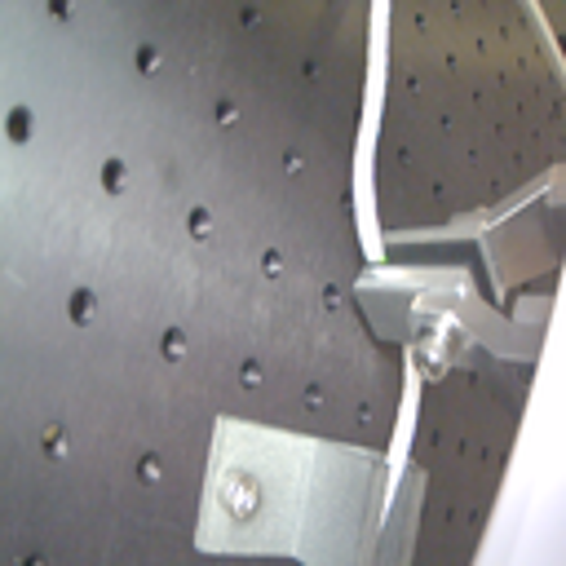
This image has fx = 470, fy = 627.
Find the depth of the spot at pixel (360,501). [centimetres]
12.2 centimetres
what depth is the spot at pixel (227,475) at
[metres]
0.122 metres
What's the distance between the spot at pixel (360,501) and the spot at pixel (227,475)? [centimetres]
3.6 centimetres
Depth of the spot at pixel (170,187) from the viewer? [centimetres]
11.6 centimetres
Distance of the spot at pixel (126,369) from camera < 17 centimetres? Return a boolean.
true
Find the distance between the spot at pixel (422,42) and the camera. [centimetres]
17.9 centimetres
